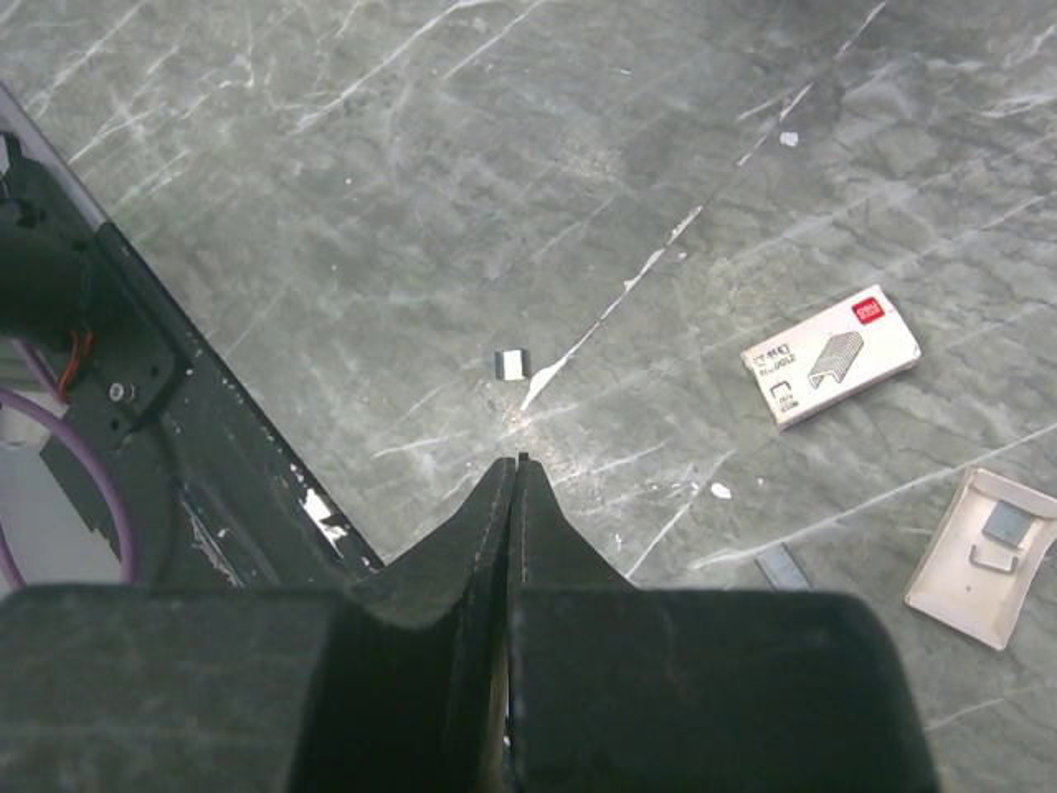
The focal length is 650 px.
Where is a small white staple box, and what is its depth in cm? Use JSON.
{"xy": [853, 346], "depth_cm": 22.7}
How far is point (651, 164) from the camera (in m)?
0.276
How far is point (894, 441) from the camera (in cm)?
23.6
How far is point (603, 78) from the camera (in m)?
0.286
